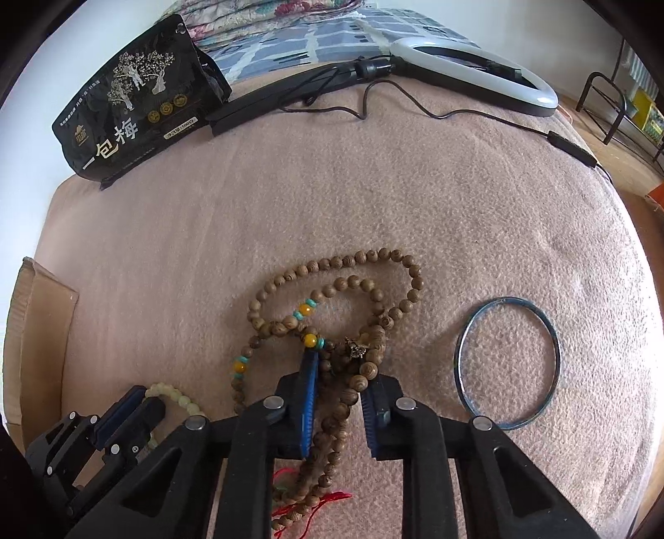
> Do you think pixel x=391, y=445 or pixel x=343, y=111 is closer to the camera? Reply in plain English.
Going with pixel x=391, y=445.
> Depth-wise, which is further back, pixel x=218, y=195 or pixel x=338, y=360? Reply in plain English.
Pixel x=218, y=195 is the farther one.
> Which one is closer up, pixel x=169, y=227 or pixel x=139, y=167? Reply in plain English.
Pixel x=169, y=227 is closer to the camera.
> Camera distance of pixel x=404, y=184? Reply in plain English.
Close to 15.3 centimeters.
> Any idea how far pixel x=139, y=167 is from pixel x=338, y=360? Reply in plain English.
They're about 32.7 centimeters apart.
